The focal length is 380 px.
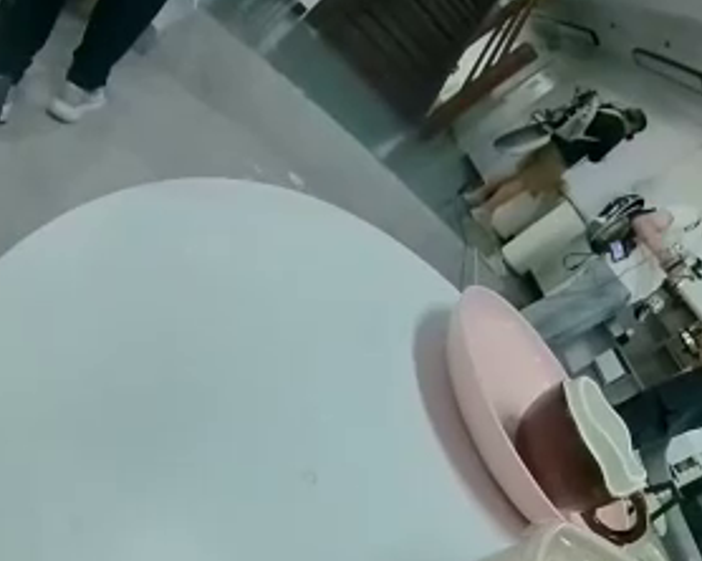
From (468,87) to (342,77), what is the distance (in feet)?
4.63

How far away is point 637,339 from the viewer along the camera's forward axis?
6.899 feet

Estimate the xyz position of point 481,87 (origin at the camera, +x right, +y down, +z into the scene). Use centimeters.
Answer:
(105.8, -187.3, 355.9)

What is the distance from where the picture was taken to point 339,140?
201.3 cm

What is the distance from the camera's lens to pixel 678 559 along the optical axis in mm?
2437

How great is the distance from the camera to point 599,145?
2681 millimetres

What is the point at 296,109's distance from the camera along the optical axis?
192.8cm

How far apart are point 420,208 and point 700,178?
8.246ft

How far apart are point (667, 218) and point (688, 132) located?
2.33 m

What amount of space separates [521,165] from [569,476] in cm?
331.4

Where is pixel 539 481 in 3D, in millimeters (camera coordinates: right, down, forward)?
(114, 126, 200)

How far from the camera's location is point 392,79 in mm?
3923

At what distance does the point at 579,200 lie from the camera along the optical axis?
341.9 centimetres

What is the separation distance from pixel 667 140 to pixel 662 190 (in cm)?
73.6

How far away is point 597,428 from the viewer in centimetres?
18.5

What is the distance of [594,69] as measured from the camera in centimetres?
458.3

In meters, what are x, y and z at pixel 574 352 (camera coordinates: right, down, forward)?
(1.499, 0.429, 2.305)

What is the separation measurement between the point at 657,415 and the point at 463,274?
152.4 centimetres
